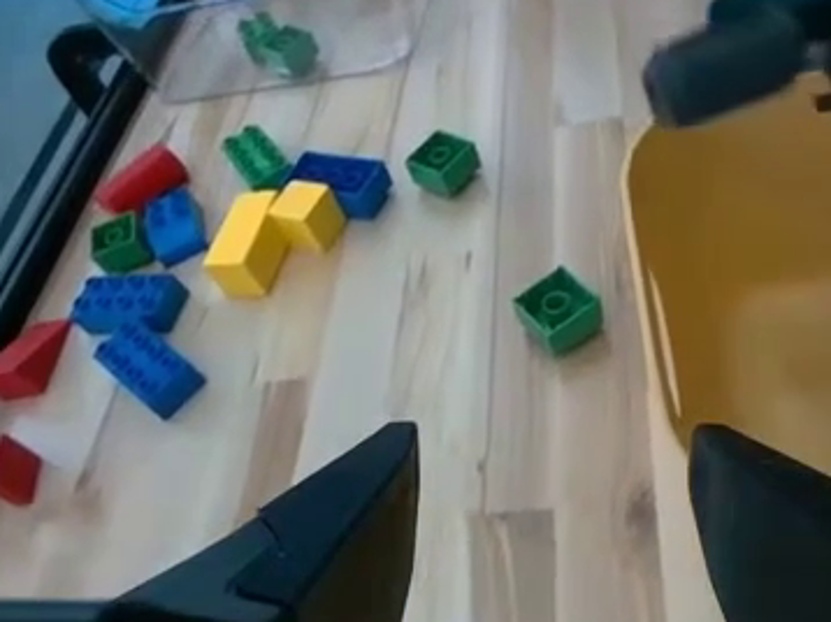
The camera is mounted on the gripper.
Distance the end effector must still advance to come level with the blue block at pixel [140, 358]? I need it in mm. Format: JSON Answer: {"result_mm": 291}
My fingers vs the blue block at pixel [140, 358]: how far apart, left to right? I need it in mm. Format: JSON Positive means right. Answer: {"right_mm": -206}
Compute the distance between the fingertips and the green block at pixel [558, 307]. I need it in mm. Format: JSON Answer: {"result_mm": 267}
